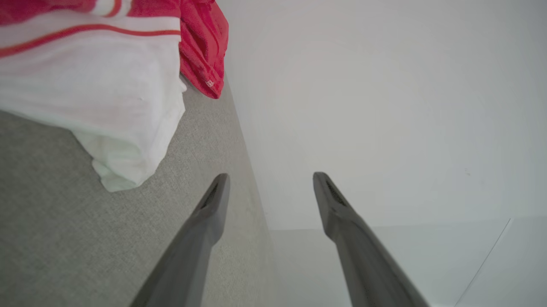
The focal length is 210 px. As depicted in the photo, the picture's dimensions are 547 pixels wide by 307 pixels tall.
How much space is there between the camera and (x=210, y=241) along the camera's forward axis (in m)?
0.08

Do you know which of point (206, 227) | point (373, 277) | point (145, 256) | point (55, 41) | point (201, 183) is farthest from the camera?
point (201, 183)

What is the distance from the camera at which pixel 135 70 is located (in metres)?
0.15

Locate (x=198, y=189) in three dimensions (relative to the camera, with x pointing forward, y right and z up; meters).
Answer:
(0.233, -0.081, -0.046)

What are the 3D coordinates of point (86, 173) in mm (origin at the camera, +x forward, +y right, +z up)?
(128, -116, -16)

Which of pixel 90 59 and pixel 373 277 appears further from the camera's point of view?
pixel 90 59

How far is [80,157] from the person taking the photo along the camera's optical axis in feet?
0.41

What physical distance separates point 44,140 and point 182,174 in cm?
11.1

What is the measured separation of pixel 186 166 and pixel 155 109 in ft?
0.23

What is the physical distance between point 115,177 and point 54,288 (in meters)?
0.07

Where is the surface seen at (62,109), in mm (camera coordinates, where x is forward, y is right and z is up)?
(116, -119, 22)

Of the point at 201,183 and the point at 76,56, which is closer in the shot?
the point at 76,56

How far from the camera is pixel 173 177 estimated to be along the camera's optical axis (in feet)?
0.65

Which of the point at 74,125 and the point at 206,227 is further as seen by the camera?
the point at 74,125

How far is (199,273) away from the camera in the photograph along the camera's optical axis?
69 millimetres

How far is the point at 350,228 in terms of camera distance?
0.07m

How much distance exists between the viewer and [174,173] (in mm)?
200

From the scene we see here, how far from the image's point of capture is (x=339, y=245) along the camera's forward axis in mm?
73

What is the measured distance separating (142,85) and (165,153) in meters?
0.06

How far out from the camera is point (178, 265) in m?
0.06

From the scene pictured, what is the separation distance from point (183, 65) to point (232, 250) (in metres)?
0.25

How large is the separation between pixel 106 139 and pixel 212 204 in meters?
0.09

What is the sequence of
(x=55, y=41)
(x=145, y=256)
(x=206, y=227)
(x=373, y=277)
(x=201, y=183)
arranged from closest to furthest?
(x=373, y=277) < (x=206, y=227) < (x=55, y=41) < (x=145, y=256) < (x=201, y=183)
